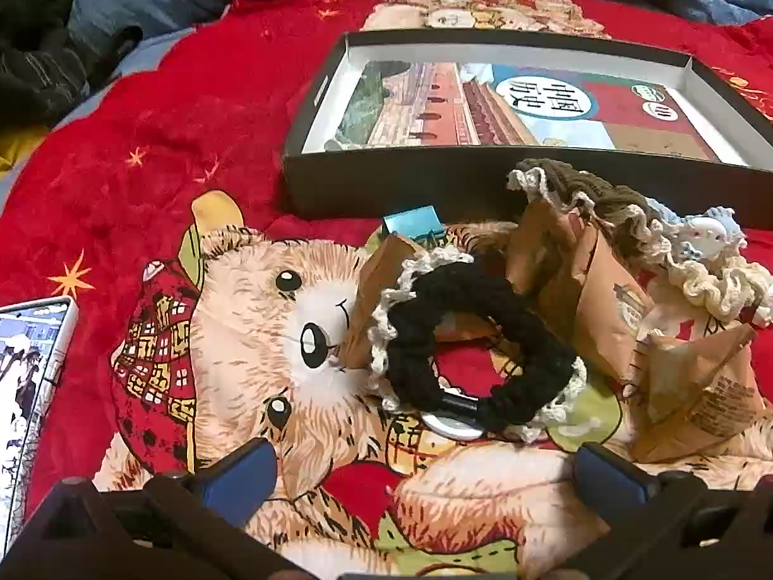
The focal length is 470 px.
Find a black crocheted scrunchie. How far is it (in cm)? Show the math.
Pixel: (458, 285)
Edge pixels: (414, 298), (530, 421)
Apparent span = √((530 − 414)² + (421 − 298)²) = 169 px
Real span ≈ 5.4 cm
Depth = focal length × real span ÷ apparent span = 470 × 5.4 ÷ 169 = 15.0 cm
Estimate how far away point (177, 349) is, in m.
0.175
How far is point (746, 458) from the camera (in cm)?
14.9
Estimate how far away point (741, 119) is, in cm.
28.6
